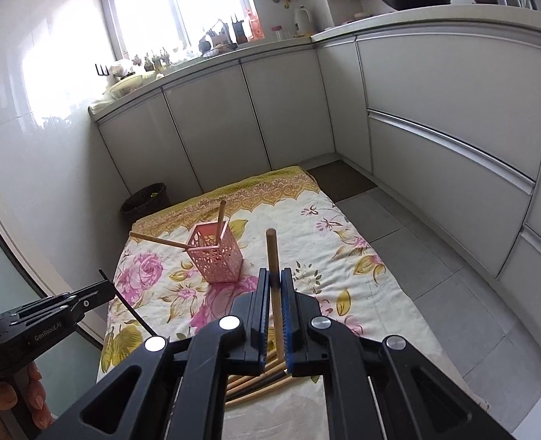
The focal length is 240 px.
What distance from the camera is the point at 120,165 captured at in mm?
1071

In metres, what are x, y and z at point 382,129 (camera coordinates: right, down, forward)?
(0.433, -0.352, 0.813)

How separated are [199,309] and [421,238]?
795mm

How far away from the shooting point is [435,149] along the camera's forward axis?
0.58 metres

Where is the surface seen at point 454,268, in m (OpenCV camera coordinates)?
(0.620, 0.164, 0.622)

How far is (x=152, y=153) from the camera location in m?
1.09

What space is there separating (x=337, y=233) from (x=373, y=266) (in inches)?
4.62

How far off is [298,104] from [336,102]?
0.650 feet

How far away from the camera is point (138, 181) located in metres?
1.15

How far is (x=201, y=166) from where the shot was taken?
1.20m

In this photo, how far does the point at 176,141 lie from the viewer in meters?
1.10

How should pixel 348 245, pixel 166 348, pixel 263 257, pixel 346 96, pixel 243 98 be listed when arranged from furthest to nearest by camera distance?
pixel 243 98
pixel 346 96
pixel 263 257
pixel 348 245
pixel 166 348

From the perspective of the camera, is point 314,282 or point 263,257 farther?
point 263,257

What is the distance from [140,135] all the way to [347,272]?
3.722 ft

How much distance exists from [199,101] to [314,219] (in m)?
0.87

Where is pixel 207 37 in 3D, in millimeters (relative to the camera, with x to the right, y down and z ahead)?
(-446, -1273, 1274)

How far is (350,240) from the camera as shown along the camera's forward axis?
453 mm

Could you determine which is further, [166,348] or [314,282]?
[314,282]

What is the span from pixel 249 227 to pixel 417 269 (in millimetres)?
568

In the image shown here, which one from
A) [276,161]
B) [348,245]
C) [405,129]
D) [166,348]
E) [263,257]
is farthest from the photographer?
[276,161]

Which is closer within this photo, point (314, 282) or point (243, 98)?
point (314, 282)

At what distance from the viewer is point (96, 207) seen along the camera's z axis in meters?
0.82

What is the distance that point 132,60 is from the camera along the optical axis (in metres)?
1.21
